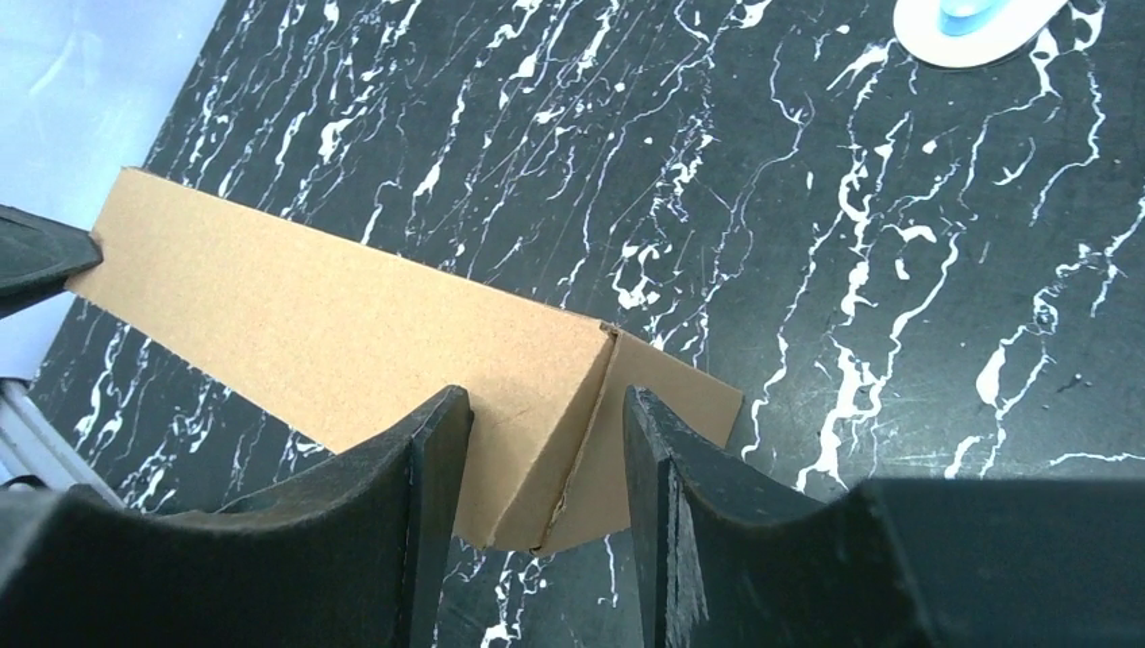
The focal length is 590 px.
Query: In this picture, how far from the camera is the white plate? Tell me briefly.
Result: Roughly 11.6 inches from the viewpoint.
